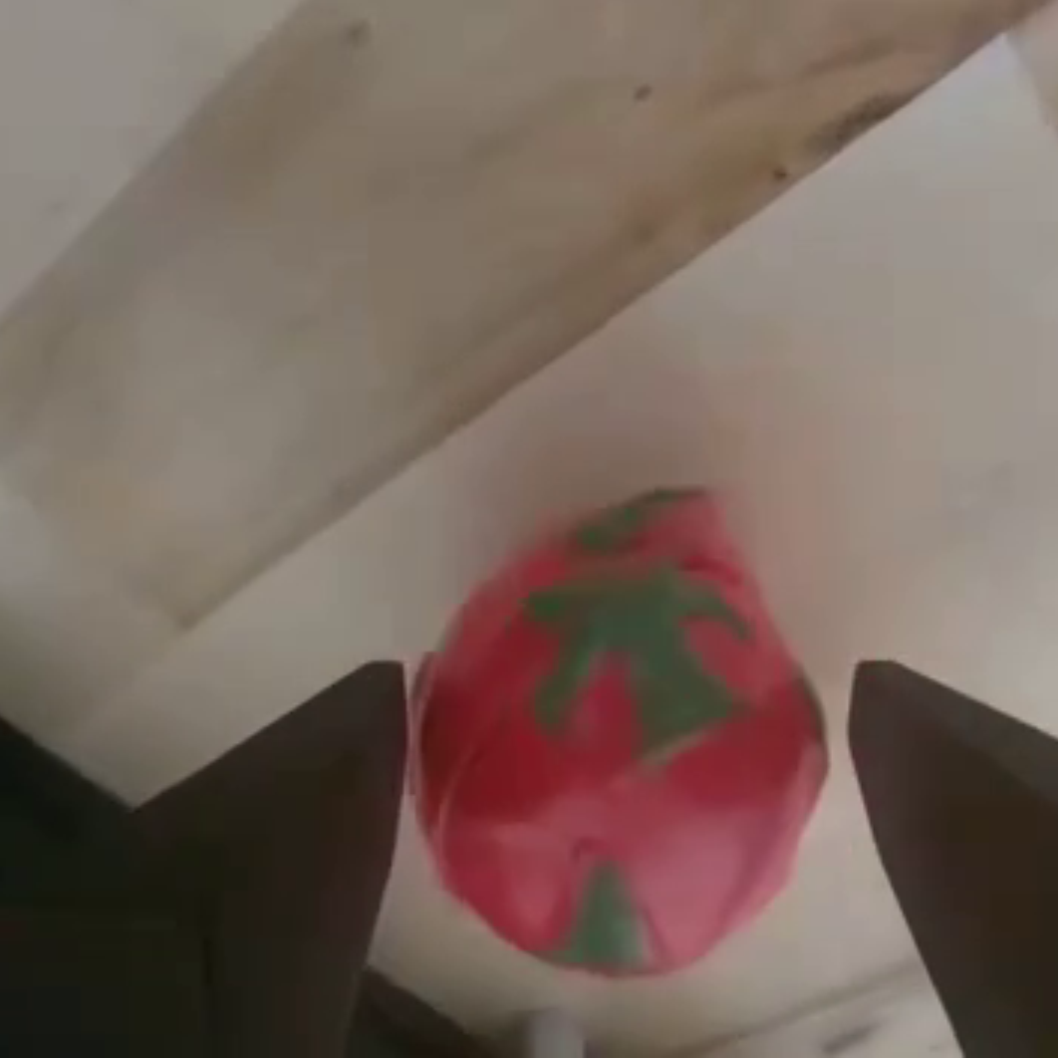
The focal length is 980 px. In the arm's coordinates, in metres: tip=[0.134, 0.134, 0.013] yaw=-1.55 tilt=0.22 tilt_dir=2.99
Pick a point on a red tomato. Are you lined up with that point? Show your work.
Red tomato: at (620, 766)
Spot straight below the gripper: (645, 692)
Gap right in the image ≈ -0.004 m
Gap up in the image ≈ 0.008 m (measured parallel to the ground, though from here the point appears below the landing spot)
Image right, in the arm's axes = (cos(yaw), sin(yaw)) = (cos(-1.55), sin(-1.55)) = (0.021, -1.000)
Image up, in the arm's axes = (-sin(yaw), cos(yaw)) = (1.000, 0.021)
Move = gap right · image right + gap up · image up = -0.004 · (0.021, -1.000) + 0.008 · (1.000, 0.021) = (0.008, 0.004) m
Target = tip + move = (0.134, 0.134) + (0.008, 0.004) = (0.142, 0.138) m
Distance to move = √(0.008² + 0.004²) = 0.009 m
Lined up (within 0.02 m)? 0.009 < 0.02, so yes
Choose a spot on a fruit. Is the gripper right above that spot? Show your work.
Fruit: at (473, 790)
Spot straight below the gripper: (645, 692)
Gap right in the image ≈ -0.017 m
Gap up in the image ≈ 0.004 m
Image right, in the arm's axes = (cos(yaw), sin(yaw)) = (cos(-1.55), sin(-1.55)) = (0.021, -1.000)
Image up, in the arm's axes = (-sin(yaw), cos(yaw)) = (1.000, 0.021)
Move = gap right · image right + gap up · image up = -0.017 · (0.021, -1.000) + 0.004 · (1.000, 0.021) = (0.004, 0.017) m
Target = tip + move = (0.134, 0.134) + (0.004, 0.017) = (0.138, 0.151) m
Distance to move = √(0.004² + 0.017²) = 0.017 m
Lined up (within 0.02 m)? 0.017 < 0.02, so yes
